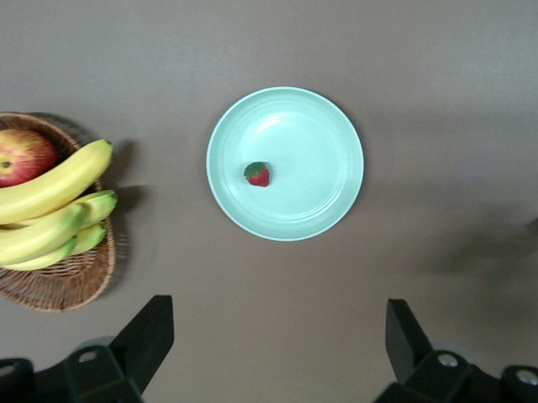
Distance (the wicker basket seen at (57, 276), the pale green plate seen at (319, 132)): 0.433 m
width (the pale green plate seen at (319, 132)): 0.200 m
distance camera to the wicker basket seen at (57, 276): 0.526 m
